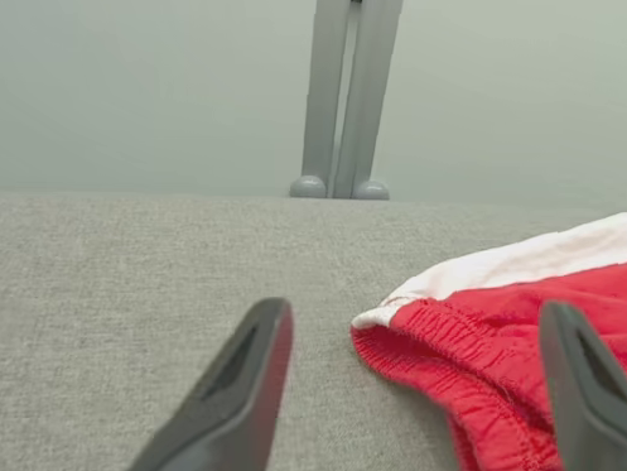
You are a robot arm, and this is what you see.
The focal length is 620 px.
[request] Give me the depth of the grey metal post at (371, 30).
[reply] approx. 61.7 centimeters
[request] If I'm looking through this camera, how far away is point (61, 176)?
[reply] approx. 65.9 centimeters
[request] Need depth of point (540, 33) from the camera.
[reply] approx. 63.8 centimeters
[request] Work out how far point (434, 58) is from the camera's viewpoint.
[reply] approx. 63.8 centimeters
